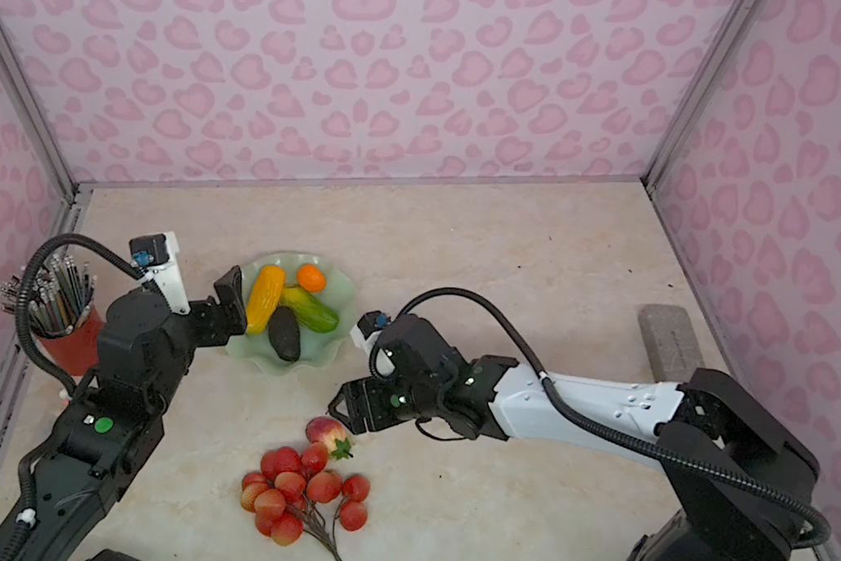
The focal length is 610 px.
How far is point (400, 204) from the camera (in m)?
1.207
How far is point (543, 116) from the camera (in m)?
1.158
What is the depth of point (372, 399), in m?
0.771
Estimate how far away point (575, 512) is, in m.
0.838
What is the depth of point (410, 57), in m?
1.064
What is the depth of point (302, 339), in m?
0.991
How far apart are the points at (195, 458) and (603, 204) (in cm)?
88.9
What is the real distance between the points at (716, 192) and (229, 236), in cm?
88.2
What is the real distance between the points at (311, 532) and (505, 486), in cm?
27.9
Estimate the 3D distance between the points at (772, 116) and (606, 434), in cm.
71.2
